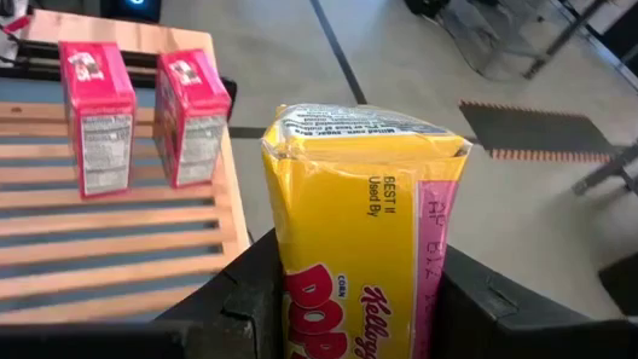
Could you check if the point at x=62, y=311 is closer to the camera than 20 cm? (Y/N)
N
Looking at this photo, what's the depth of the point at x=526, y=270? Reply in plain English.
The distance between the lens and the point at x=526, y=270 is 201.6 cm.
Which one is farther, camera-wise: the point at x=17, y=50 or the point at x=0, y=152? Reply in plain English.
Comparing how far the point at x=17, y=50 and the point at x=0, y=152 are from the camera, the farther is the point at x=17, y=50.
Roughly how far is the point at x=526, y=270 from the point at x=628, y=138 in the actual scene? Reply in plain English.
The segment joining the point at x=526, y=270 and the point at x=628, y=138 has a length of 234.4 cm.
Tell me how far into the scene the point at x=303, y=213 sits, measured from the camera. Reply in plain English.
The point at x=303, y=213 has a depth from the camera of 7.5 cm.
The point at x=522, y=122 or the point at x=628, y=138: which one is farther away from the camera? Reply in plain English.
Between the point at x=522, y=122 and the point at x=628, y=138, the object deeper in the scene is the point at x=628, y=138.
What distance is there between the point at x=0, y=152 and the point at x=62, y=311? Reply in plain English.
The straight-line distance between the point at x=0, y=152 and the point at x=62, y=311 is 16.9 cm.
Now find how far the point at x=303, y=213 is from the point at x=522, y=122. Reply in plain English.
The vector from the point at x=522, y=122 to the point at x=303, y=213 has a length of 332.8 cm.
